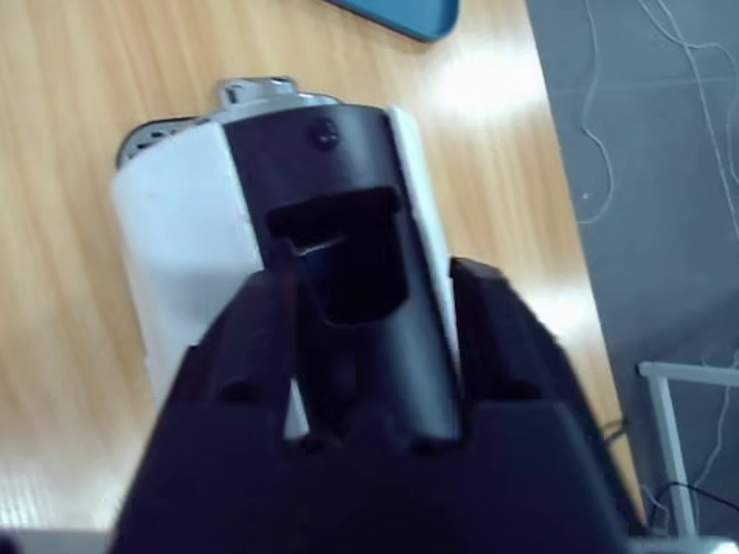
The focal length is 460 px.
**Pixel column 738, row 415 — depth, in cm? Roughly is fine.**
202 centimeters

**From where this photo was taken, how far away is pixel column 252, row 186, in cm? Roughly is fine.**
11 centimeters

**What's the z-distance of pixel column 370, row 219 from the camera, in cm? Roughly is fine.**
13 centimeters

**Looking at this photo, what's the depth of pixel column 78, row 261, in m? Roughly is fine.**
0.28 meters

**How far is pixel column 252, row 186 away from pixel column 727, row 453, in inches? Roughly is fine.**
101 inches

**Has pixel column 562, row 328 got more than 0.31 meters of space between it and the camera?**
Yep

